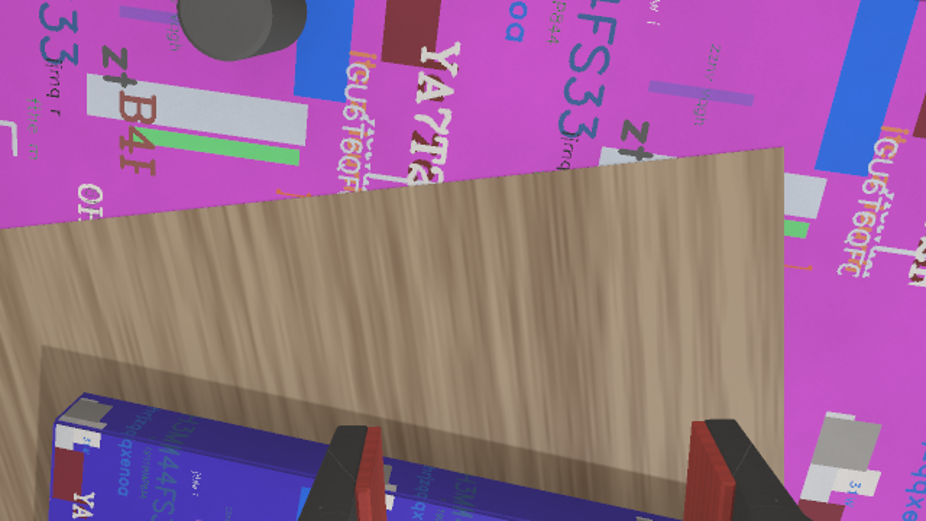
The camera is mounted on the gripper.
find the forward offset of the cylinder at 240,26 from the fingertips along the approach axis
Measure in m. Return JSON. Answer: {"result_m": 0.099}
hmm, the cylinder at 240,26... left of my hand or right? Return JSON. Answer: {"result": "left"}
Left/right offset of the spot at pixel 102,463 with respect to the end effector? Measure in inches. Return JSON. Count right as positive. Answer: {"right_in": -5.4}
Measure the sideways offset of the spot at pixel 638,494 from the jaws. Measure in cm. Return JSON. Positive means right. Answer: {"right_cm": 5.0}
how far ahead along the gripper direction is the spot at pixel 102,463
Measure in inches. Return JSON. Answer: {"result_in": 4.6}
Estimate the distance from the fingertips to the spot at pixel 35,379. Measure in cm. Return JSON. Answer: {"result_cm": 22.5}
